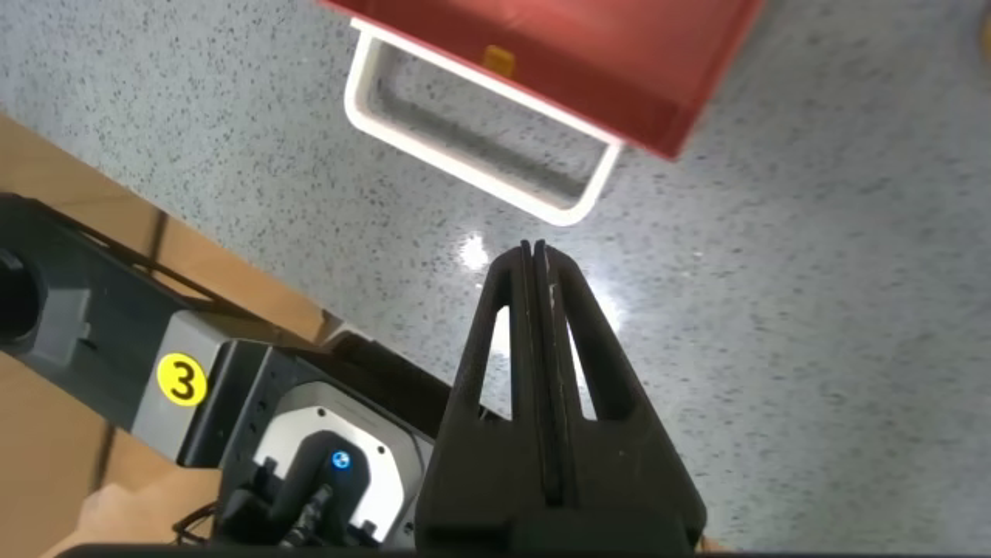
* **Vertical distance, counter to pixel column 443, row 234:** 0 cm
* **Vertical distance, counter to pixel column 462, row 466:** 24 cm
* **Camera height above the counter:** 30 cm
